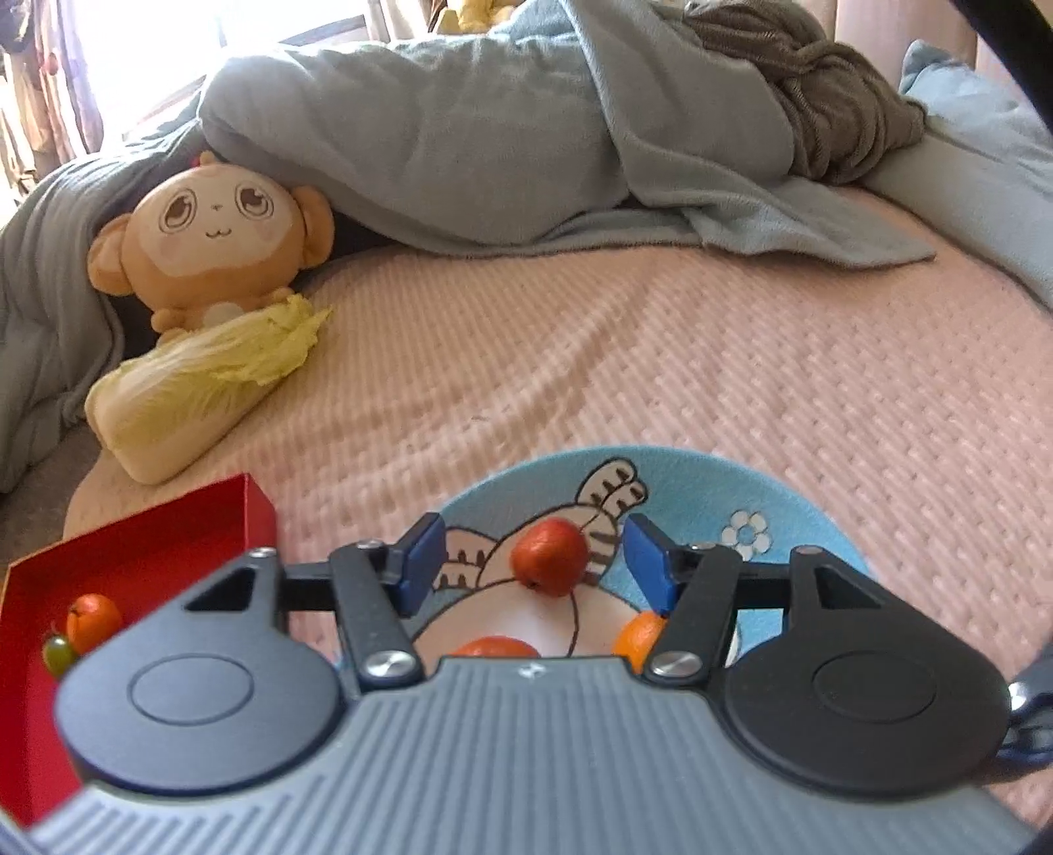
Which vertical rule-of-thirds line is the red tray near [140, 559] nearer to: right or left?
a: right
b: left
b: left

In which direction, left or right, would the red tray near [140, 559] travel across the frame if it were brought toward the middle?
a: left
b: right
b: right

